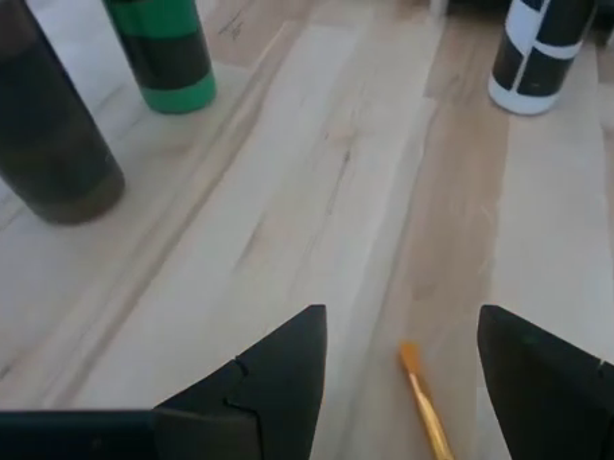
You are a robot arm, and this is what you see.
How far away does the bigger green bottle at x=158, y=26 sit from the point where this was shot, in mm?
167
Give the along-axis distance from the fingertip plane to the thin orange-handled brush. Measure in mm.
21
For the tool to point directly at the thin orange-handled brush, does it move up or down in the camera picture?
down
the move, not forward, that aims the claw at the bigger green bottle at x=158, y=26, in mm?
left 93; up 78
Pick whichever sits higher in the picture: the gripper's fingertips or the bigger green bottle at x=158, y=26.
the bigger green bottle at x=158, y=26
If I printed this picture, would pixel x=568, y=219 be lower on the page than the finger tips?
no
